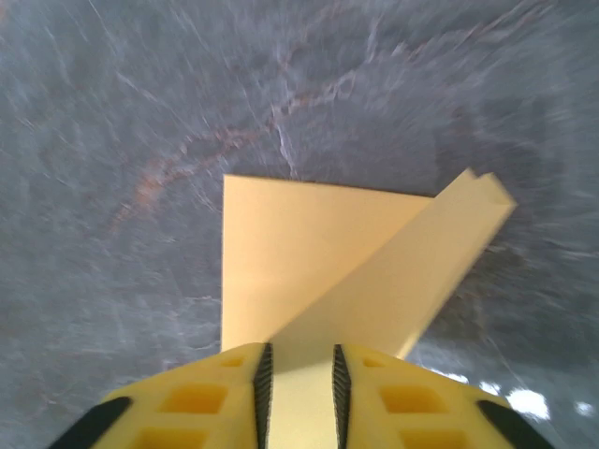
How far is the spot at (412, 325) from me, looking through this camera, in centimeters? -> 10.3cm.
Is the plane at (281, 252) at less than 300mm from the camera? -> Yes.
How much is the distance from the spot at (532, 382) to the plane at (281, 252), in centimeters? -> 7.7cm.
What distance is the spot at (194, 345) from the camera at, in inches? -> 5.7in.
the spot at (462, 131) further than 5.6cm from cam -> Yes.
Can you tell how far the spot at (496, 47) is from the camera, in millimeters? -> 84mm.
